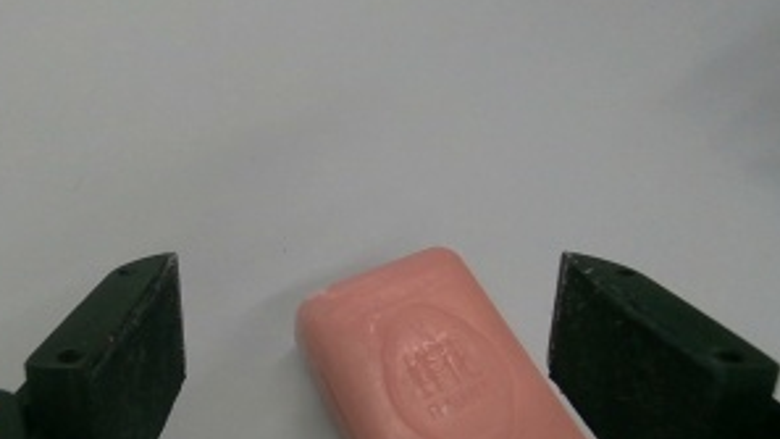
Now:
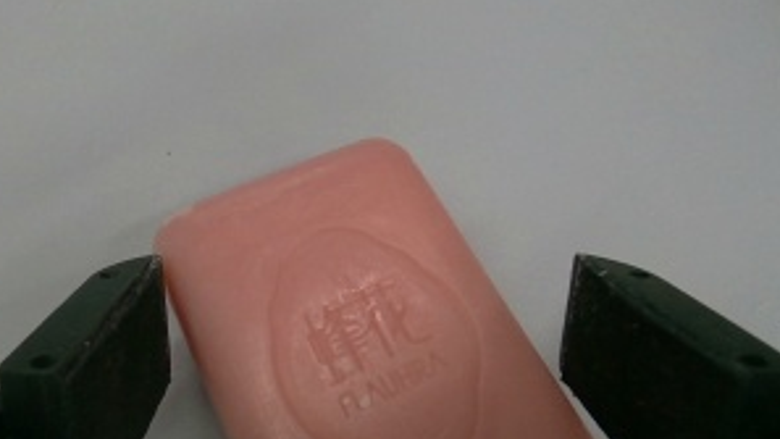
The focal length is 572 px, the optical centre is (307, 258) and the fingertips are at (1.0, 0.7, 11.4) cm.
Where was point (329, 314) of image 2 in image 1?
[419, 357]
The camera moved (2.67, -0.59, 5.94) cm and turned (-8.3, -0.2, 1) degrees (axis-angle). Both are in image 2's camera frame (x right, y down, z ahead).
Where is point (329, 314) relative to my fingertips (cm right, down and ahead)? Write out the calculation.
Same point in image 1: (419, 357)
Lens distortion: small
Corrected for the turn = (419, 357) rotated by (8.3, 0.2, -1) degrees = (420, 271)
Parallax in x = 420 - 329 = 91 px
Pixels from centre = 420 - 307 = 113 px
Depth = (focal length × move right - pixels from centre × move ahead) / parallax = (572 × 2.67 - 113 × 5.94) / 91 = (1527.24 - 671.22) / 91 = 856.02 / 91 = 9.4 cm
Right of the camera = (x - centre x) × depth / focal length = (329 - 307) × 9.4 / 572 = 0.4 cm
Down from the camera = (y - centre y) × depth / focal length = (314 - 258) × 9.4 / 572 = 0.9 cm
Offset = (right, down, depth) - fingertips = (0.4, 0.9, 9.4) - (1.0, 0.7, 11.4) = (-0.6, 0.2, -2.0) cm
Is that point where the fingertips would close? yes
